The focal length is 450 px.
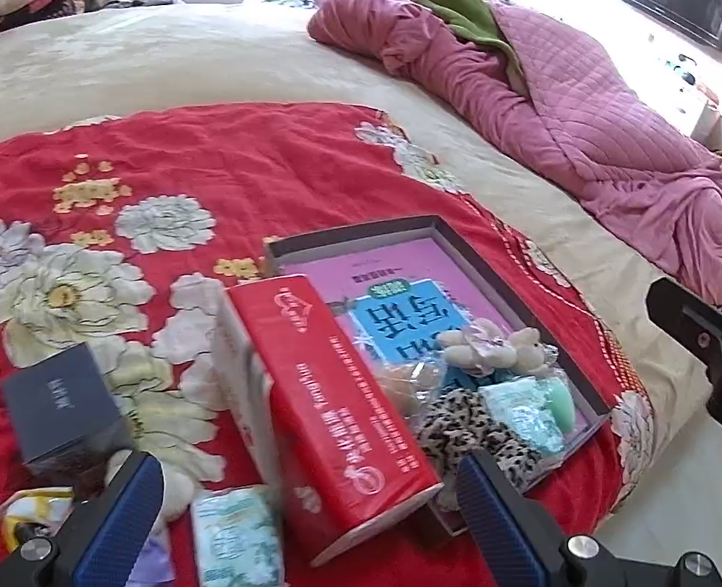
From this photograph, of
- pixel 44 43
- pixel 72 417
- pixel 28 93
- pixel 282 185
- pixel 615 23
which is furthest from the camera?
pixel 615 23

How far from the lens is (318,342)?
0.281 meters

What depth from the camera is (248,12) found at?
1371mm

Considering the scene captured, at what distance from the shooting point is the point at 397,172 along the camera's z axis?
0.631 m

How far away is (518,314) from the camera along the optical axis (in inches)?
17.86

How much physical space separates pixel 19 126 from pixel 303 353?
0.687m

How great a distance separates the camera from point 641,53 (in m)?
1.699

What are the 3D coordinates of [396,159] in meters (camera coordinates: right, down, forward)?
(0.056, -0.203, 0.650)

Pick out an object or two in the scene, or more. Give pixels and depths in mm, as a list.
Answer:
- dark shallow box [470, 258]: 498 mm
- dark blue small box [61, 403]: 227 mm
- red tissue box [332, 410]: 247 mm

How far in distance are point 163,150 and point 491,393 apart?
0.504 meters

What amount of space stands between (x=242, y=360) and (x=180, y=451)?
9.1 cm

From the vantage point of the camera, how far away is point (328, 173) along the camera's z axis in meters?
0.577

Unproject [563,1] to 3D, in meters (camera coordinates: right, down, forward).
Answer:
(1.264, -1.781, 2.060)

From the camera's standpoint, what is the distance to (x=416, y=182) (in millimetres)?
595

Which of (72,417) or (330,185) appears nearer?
(72,417)

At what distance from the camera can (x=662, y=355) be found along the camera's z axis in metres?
0.505

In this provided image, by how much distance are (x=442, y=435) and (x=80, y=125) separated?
0.643 m

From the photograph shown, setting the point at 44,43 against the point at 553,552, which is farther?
the point at 44,43
